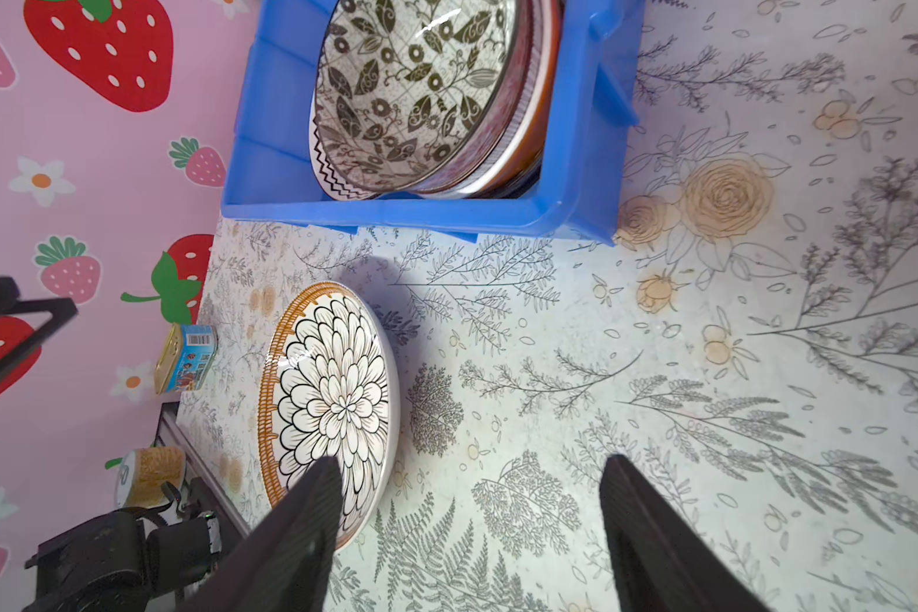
**Question:** Can you tell how far the smooth blue plastic bin is from the camera (centimeters)?
**Answer:** 15.0

**Question:** Could you tell me how long the small tin at (192, 342) is in the real world (centimeters)?
**Answer:** 9.7

**Question:** Distance of the small tin at (192, 342) relative to the leaf-patterned bowl at (327, 410) (centimeters)?
**Answer:** 32.5

**Question:** What's farther from the viewpoint: the small tin at (192, 342) or the leaf-patterned bowl at (327, 410)?
**Answer:** small tin

